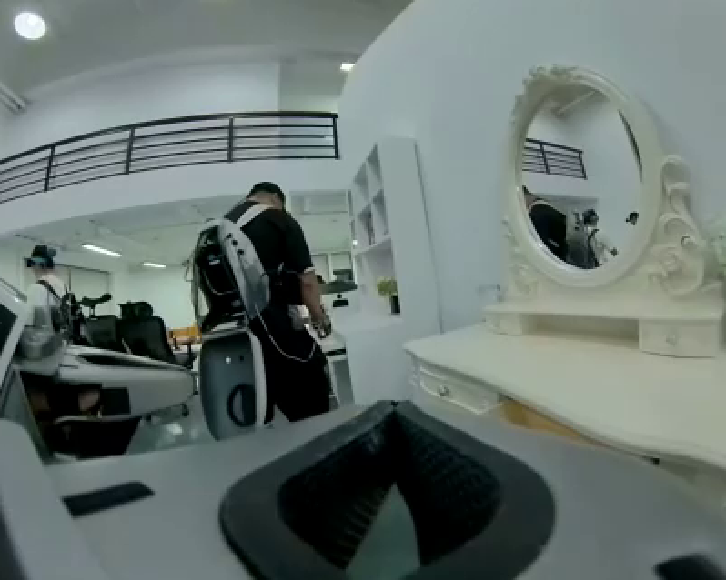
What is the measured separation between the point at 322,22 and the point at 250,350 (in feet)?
15.91

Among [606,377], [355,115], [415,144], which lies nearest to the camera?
[606,377]

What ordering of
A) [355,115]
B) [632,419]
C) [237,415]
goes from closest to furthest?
[632,419], [237,415], [355,115]

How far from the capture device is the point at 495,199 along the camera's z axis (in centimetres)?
99.8

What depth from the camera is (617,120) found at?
1.477 ft

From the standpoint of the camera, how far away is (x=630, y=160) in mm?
453

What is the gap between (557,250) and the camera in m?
0.75

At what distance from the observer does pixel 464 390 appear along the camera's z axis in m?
0.66

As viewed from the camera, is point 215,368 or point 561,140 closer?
point 561,140

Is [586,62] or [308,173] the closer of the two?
[586,62]

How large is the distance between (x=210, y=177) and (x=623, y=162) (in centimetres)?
406.0

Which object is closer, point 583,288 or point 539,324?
point 583,288

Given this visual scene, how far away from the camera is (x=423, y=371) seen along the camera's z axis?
33.12 inches

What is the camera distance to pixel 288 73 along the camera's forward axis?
379.0 centimetres

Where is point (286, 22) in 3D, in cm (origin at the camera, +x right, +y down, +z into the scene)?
(-129.4, -399.8, 301.4)

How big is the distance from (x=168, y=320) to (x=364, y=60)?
17.282ft

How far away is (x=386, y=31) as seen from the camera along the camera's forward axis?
1710 mm

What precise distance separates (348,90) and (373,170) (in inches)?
82.14

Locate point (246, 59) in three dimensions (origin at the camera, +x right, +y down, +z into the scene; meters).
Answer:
(-2.028, -3.711, 3.465)

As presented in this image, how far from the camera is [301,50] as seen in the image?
3.54 meters

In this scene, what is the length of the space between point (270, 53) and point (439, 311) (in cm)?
484.4

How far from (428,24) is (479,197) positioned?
3.891 feet

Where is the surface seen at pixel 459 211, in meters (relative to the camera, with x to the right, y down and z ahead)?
(0.476, -0.388, 1.260)
